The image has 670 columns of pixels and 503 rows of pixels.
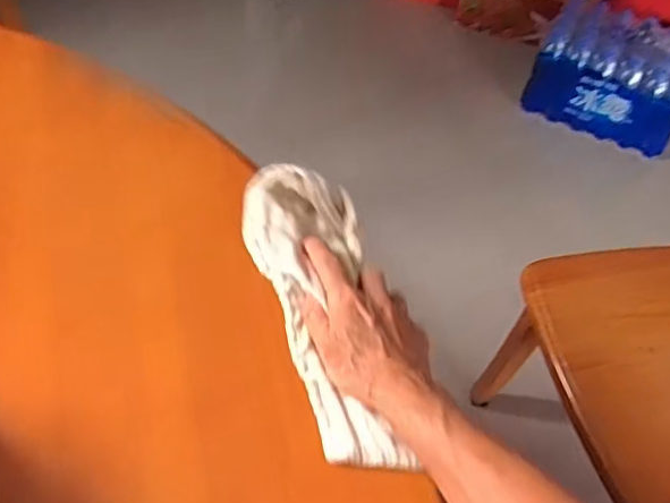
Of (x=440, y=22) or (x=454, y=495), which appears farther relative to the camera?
(x=440, y=22)

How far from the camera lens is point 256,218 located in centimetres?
49.6

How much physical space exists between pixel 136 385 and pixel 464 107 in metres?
1.59

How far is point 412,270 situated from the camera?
2.13 meters

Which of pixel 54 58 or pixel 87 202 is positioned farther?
pixel 54 58

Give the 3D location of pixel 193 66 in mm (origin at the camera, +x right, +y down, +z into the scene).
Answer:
(-471, -616, 2147)

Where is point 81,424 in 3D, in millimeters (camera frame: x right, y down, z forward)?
(-163, 111, 412)

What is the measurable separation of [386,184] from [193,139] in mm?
1586

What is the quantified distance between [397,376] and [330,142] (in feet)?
6.07

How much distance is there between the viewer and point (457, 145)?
6.261 feet

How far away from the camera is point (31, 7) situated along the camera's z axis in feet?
6.27

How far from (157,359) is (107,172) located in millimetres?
182

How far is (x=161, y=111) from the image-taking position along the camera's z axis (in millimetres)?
587

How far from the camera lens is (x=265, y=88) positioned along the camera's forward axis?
2215mm

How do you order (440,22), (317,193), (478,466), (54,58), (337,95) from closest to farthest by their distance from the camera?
(478,466) < (317,193) < (54,58) < (440,22) < (337,95)

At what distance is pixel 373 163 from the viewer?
2.12m

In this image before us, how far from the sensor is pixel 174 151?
1.824 feet

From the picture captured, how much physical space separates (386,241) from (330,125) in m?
0.44

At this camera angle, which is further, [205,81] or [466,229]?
[205,81]

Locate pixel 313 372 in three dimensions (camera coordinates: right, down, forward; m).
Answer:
(-0.015, 0.083, 0.439)

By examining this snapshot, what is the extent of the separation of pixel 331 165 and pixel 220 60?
0.50 metres

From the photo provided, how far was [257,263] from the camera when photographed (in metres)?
0.49

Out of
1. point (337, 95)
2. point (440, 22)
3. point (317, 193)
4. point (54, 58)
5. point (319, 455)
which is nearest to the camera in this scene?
point (319, 455)
